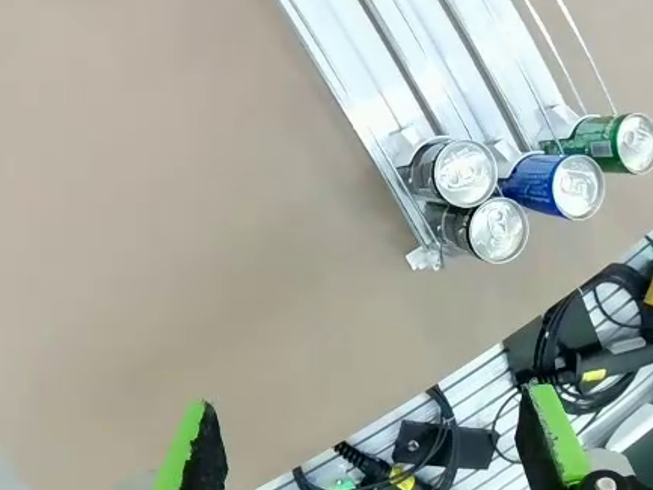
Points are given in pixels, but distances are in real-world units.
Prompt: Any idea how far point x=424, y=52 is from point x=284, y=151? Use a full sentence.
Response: A string stretched from point x=424, y=52 to point x=284, y=151 would measure 16.8 cm.

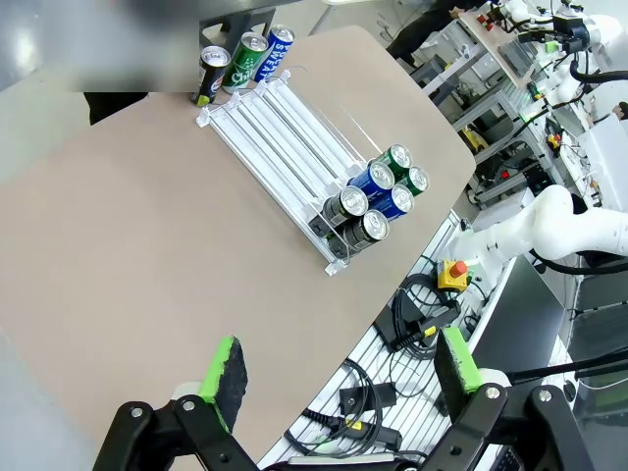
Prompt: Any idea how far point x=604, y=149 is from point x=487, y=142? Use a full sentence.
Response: A string stretched from point x=604, y=149 to point x=487, y=142 would measure 103.5 cm.

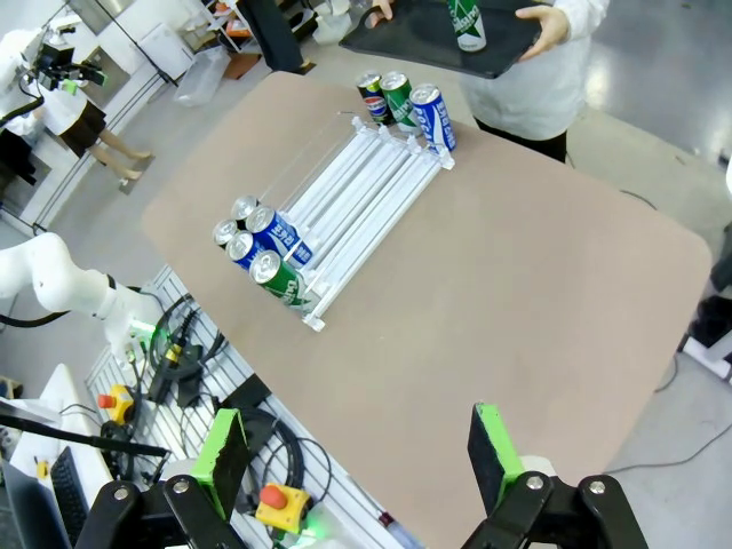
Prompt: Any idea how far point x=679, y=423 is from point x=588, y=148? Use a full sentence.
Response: A string stretched from point x=679, y=423 to point x=588, y=148 would measure 121.3 cm.

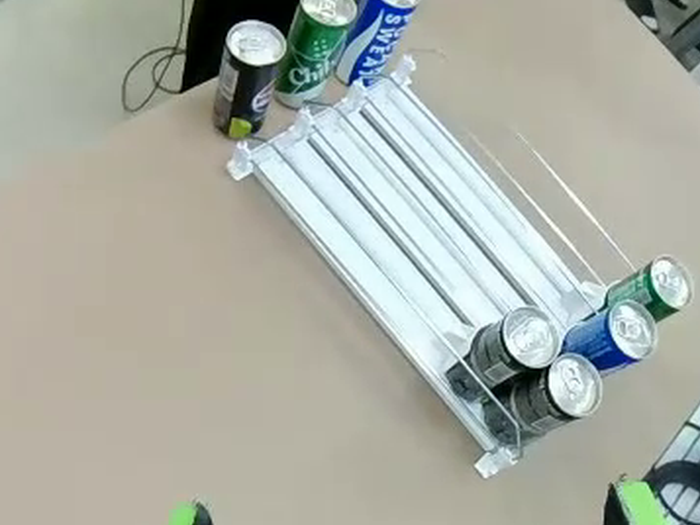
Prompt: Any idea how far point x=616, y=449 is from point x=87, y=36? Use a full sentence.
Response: A string stretched from point x=616, y=449 to point x=87, y=36 would measure 166.1 cm.

